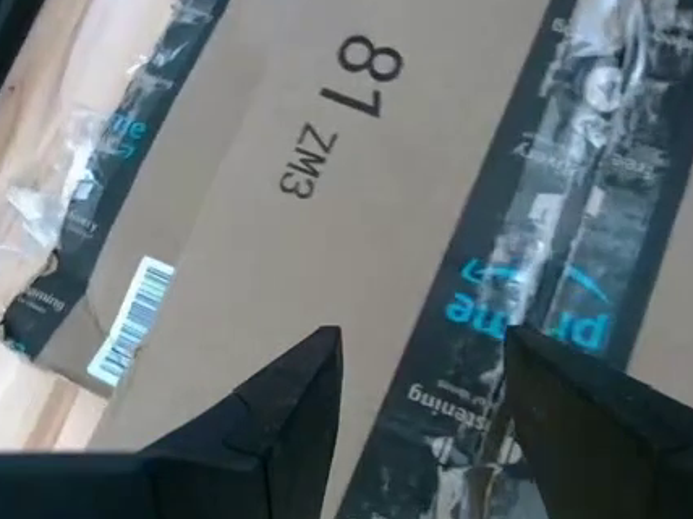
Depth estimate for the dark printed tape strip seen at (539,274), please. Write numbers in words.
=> eighteen centimetres
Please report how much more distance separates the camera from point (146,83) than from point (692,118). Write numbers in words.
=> sixteen centimetres
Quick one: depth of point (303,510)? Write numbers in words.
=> seven centimetres
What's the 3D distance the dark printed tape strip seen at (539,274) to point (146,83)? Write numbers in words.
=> twenty-eight centimetres
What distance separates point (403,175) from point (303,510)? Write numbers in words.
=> fourteen centimetres
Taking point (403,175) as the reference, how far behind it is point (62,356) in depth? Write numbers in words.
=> twelve centimetres
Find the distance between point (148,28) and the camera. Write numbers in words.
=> thirty-five centimetres
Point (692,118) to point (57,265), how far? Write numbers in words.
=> thirty-four centimetres
